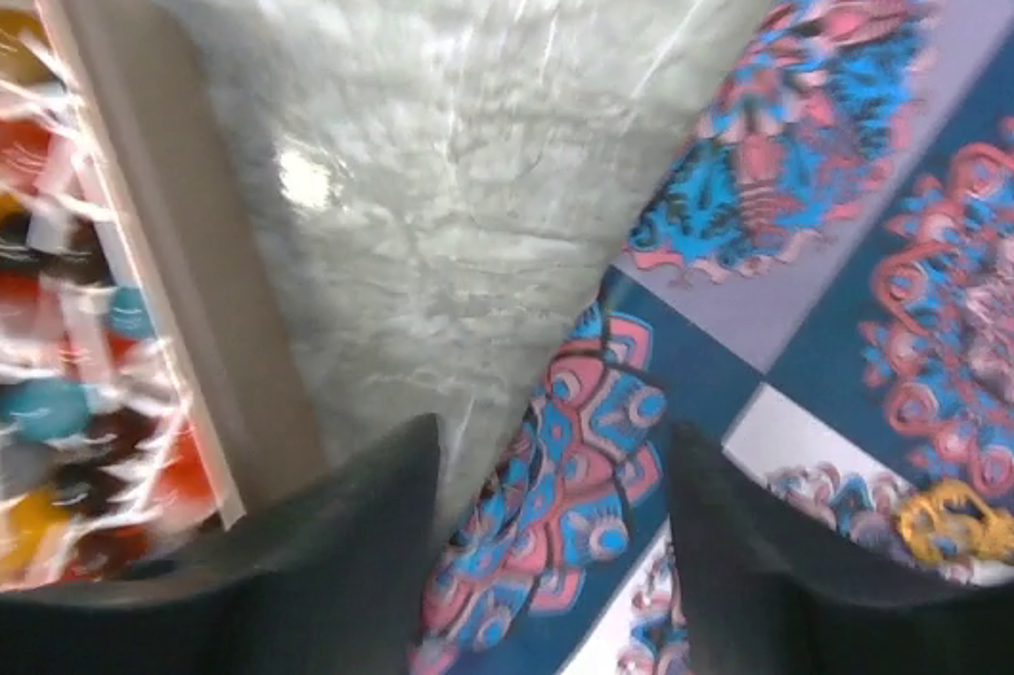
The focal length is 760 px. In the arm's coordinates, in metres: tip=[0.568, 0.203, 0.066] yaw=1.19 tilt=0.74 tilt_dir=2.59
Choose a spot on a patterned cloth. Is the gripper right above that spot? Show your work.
Patterned cloth: pixel (894, 270)
Going straight down, the gripper lands at: (531, 393)
Offset right in the image ≈ 0.096 m
Offset up in the image ≈ 0.030 m
Image right, in the arm's axes = (cos(yaw), sin(yaw)) = (cos(1.19), sin(1.19)) = (0.372, 0.928)
Image up, in the arm's axes = (-sin(yaw), cos(yaw)) = (-0.928, 0.372)
Move = offset right × image right + offset up × image up = 0.096 × (0.372, 0.928) + 0.030 × (-0.928, 0.372) = (0.008, 0.100) m
Goal = tip + move = (0.568, 0.203) + (0.008, 0.100) = (0.576, 0.303) m
Length of the move = √(0.008² + 0.100²) = 0.100 m
Lined up (within 0.02 m)? 0.100 ≥ 0.02, so no
